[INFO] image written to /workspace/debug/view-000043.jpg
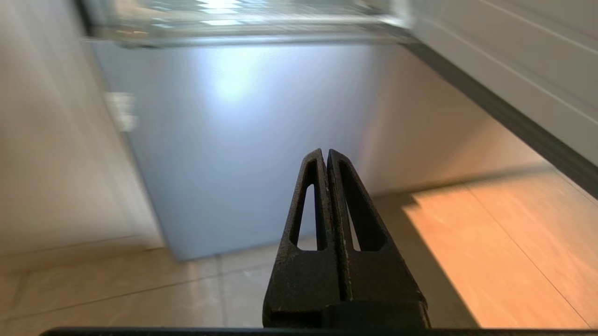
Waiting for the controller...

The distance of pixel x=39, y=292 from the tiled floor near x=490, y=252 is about 157 cm.
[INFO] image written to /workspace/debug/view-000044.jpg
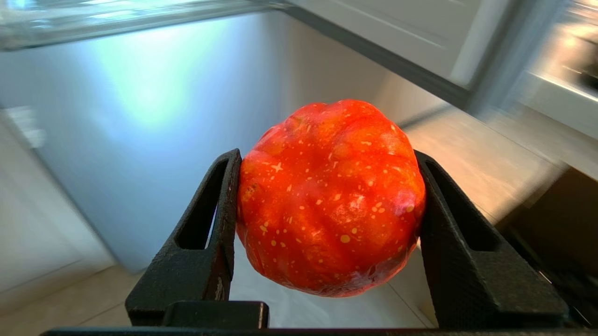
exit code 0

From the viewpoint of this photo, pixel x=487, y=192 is 136 cm away.
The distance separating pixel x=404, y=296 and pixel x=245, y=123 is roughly 77 cm.
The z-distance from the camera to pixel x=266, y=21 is 74 cm.
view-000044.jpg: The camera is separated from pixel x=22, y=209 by 77 cm.
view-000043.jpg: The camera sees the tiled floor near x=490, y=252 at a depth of 119 cm.
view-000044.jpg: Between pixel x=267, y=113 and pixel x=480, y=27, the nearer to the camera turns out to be pixel x=480, y=27.
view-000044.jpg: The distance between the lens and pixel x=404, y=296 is 101 cm.
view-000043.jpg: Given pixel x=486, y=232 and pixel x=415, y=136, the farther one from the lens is pixel x=486, y=232.
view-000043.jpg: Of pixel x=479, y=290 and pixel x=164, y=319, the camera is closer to pixel x=164, y=319.
